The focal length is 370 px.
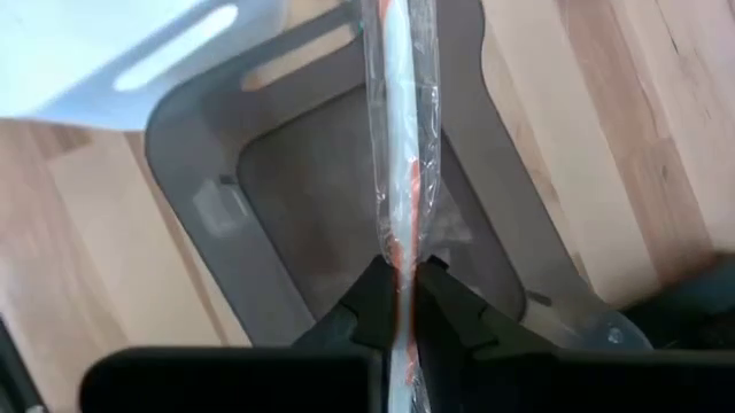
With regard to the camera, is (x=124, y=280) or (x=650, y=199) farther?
(x=650, y=199)

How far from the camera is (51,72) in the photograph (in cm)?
12.6

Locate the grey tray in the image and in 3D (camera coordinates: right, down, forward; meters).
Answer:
[219,195], at (-0.083, -0.007, 0.209)

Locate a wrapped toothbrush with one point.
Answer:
(396,138)

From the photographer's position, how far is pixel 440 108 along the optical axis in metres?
0.218

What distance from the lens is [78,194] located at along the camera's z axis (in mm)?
203

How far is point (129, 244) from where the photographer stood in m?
0.206

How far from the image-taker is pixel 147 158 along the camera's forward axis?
0.205 metres

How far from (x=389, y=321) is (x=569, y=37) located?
23.3 cm

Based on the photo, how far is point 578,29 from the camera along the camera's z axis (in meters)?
0.226

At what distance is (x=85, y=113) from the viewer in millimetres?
147

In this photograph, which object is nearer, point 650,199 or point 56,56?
point 56,56

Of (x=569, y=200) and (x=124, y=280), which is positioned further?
(x=569, y=200)

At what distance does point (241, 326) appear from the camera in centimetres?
21.2

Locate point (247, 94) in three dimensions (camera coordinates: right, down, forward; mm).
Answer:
(-67, -64, 209)

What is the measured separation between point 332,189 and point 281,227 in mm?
36

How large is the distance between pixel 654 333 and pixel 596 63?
164mm

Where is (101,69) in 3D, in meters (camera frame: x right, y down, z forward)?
(-0.094, -0.049, 0.130)

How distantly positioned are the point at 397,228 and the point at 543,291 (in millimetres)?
170
